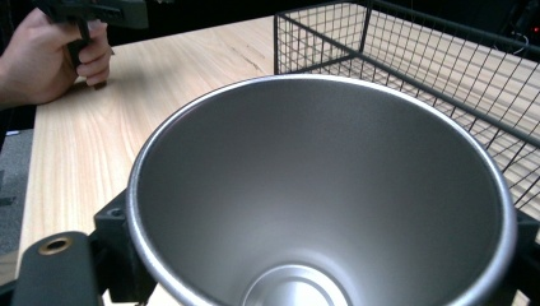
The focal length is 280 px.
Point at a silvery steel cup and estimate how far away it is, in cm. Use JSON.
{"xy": [319, 191], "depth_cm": 10.7}
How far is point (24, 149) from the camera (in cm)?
128.3
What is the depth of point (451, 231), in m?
0.07
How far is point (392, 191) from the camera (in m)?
0.09
